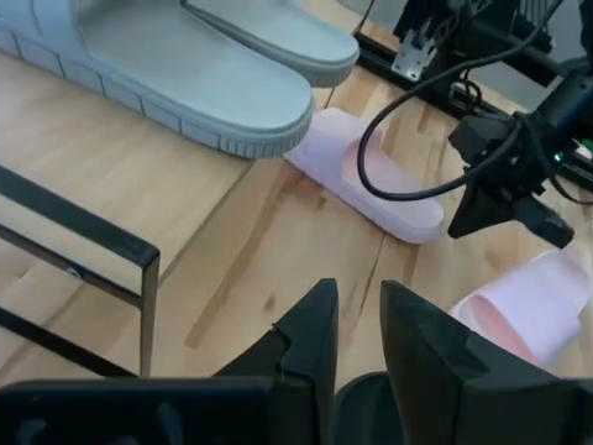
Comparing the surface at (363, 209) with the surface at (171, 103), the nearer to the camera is the surface at (171, 103).
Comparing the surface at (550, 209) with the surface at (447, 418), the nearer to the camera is the surface at (447, 418).
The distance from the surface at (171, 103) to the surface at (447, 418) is two hundred twenty-four millimetres.
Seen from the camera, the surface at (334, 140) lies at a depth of four hundred forty-seven millimetres.
